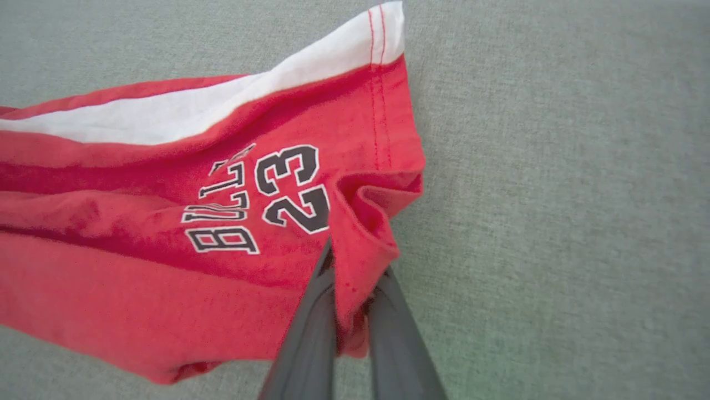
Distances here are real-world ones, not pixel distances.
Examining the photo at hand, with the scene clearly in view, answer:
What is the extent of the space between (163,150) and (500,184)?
0.528 feet

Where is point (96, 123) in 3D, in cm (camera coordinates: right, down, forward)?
(-14.2, -5.3, 14.6)

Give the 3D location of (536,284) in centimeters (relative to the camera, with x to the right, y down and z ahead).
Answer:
(7.3, 2.6, 11.1)

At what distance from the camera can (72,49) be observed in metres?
0.23

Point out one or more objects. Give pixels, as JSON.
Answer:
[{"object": "hem", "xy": [360, 223]}]

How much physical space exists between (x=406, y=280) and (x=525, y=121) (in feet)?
0.32

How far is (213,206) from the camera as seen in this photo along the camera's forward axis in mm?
123

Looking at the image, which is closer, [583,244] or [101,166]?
[583,244]

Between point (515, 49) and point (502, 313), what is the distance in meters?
0.14

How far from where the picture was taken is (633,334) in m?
0.10

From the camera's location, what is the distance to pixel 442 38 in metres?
0.16

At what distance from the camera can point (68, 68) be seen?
216 mm

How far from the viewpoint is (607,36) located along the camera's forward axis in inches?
5.82

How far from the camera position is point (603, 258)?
0.361 ft

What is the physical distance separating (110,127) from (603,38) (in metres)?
0.28

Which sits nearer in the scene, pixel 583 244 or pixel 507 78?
pixel 583 244

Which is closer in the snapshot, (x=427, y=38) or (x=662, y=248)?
(x=662, y=248)

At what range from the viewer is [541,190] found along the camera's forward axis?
12.2 centimetres
